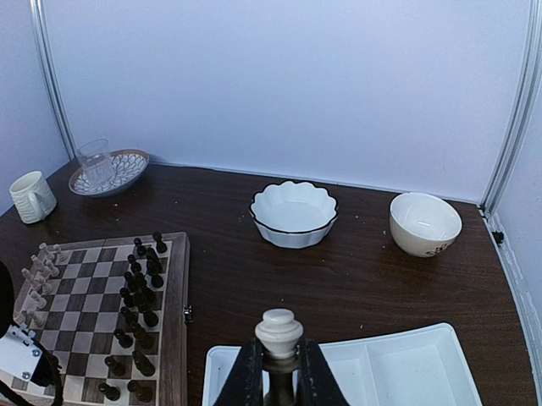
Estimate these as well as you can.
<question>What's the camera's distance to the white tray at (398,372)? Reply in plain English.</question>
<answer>The distance between the lens and the white tray at (398,372) is 0.259 metres.</answer>
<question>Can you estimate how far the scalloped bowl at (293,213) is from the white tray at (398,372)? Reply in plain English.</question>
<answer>The scalloped bowl at (293,213) lies at a distance from the white tray at (398,372) of about 0.306 metres.</answer>
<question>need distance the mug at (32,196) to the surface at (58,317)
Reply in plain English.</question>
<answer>Measured in 3D, the distance from the mug at (32,196) to the surface at (58,317) is 0.313 metres.</answer>
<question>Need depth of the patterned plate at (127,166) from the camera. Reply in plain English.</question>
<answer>The z-distance from the camera to the patterned plate at (127,166) is 0.650 metres.</answer>
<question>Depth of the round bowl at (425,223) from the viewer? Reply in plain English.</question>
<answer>In this image, the depth of the round bowl at (425,223) is roughly 0.434 metres.</answer>
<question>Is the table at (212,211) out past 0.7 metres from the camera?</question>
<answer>no</answer>
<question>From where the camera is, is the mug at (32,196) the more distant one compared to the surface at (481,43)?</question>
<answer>yes</answer>
